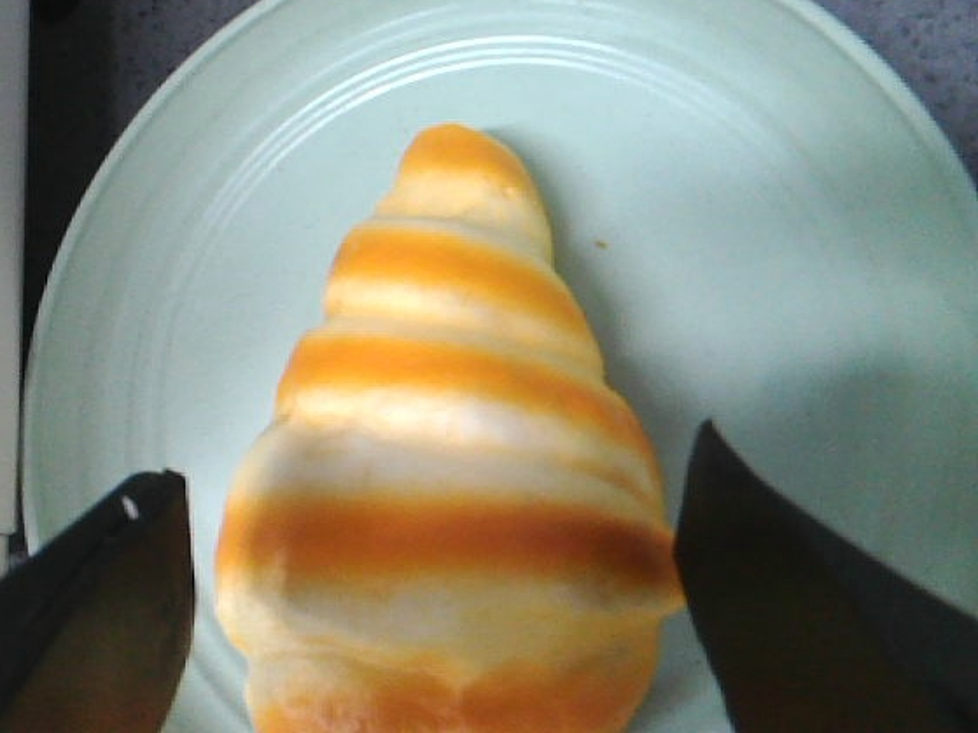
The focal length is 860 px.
- Would the plate at <761, 203> sit on the left once the photo is rotated through 180 degrees?
- yes
- If the gripper is at the image centre, which way, left or right, must it move in the image to reach the plate at <761, 203>?
- right
